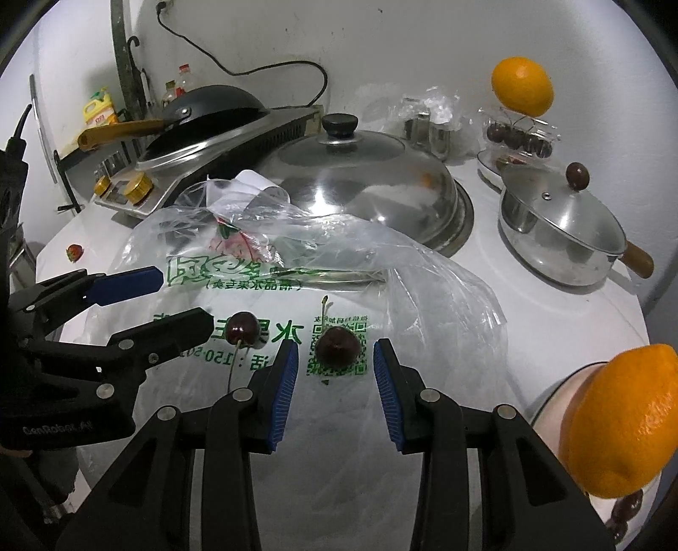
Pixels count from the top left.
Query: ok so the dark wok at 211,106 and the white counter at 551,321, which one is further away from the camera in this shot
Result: the dark wok
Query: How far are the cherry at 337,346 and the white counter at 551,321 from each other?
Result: 0.186 metres
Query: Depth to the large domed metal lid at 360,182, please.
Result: 0.234 metres
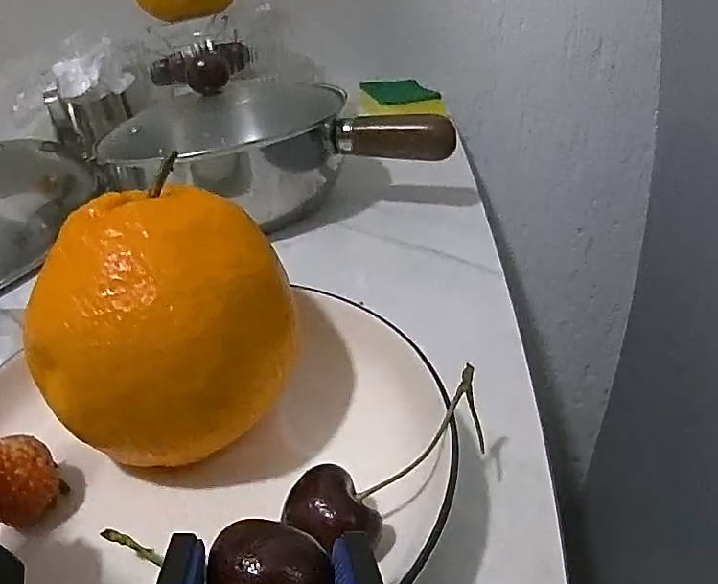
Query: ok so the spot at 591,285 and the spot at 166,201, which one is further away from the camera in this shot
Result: the spot at 591,285
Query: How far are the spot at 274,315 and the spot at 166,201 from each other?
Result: 0.048 metres
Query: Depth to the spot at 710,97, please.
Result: 0.319 metres
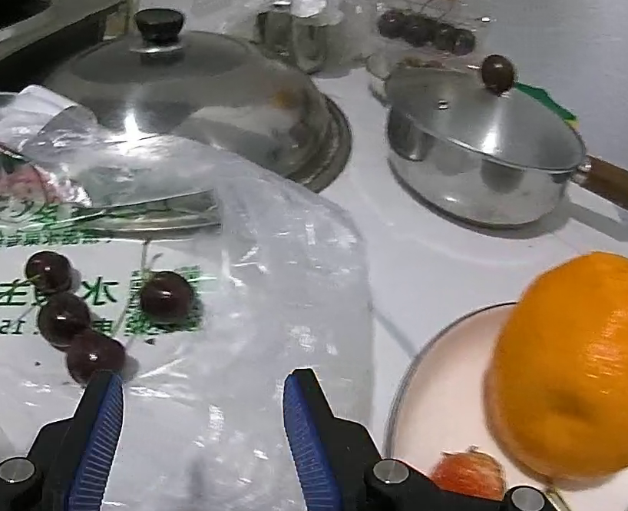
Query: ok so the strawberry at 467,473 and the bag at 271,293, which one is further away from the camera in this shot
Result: the bag
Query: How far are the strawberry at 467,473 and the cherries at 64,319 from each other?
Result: 0.188 metres
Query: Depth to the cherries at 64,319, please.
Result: 0.199 metres
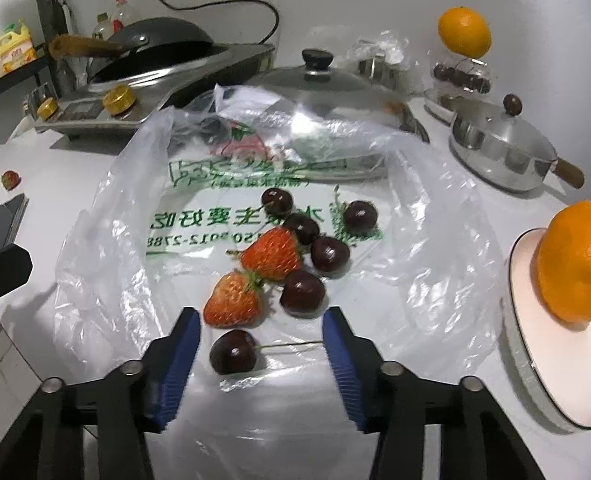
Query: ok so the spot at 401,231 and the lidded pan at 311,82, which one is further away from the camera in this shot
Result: the lidded pan at 311,82
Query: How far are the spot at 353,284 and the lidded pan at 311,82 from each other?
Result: 0.253 metres
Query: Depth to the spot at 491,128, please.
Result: 0.265 metres
